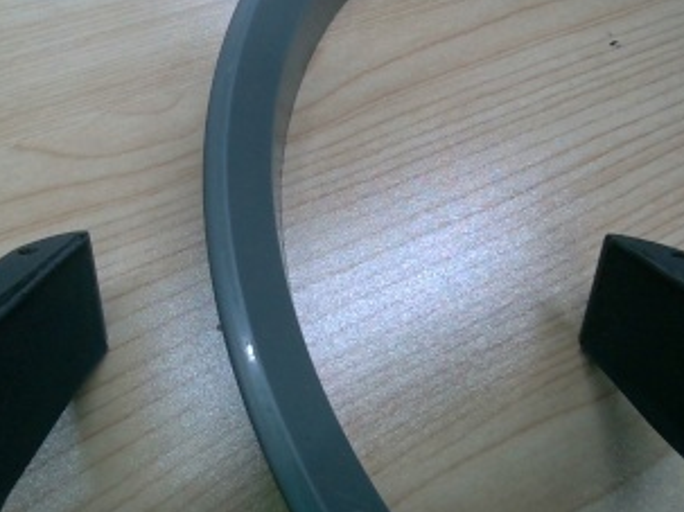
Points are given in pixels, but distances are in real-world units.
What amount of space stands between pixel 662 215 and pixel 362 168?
0.222 ft

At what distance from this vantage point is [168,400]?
89mm

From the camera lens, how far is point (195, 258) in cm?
10.1

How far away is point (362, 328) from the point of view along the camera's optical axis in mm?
98

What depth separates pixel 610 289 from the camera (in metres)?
0.083

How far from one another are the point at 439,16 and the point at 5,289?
121 mm

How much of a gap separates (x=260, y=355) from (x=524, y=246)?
65mm

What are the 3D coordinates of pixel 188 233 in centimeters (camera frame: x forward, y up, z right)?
(10.3, 0.5, -3.3)

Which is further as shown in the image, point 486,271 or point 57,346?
point 486,271

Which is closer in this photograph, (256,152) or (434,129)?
(256,152)

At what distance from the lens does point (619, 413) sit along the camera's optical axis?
0.095 meters

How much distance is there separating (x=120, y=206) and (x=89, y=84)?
1.44 inches

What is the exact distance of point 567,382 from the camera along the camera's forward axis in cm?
9.7

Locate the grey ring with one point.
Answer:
(253, 328)

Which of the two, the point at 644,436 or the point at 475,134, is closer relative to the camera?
the point at 644,436

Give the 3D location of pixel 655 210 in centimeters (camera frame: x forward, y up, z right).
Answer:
(11.3, 1.0, 7.0)

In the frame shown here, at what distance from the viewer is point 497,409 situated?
9.4 centimetres

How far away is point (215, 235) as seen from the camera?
0.077m
